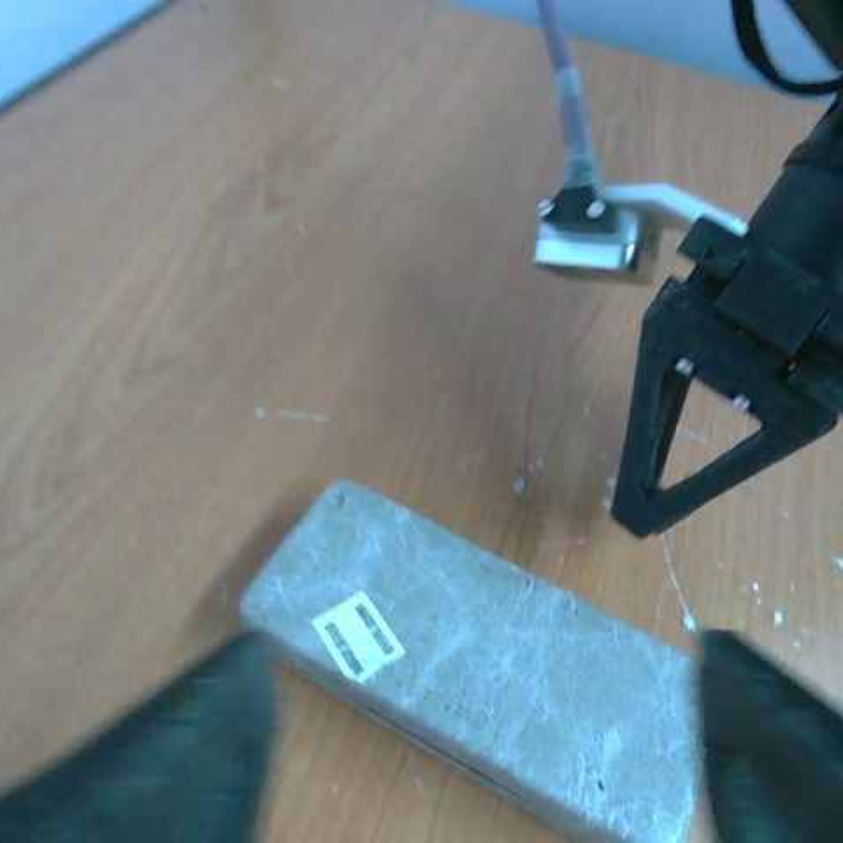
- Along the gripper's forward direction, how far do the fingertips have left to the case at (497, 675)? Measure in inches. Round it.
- The case at (497, 675): 4 inches.
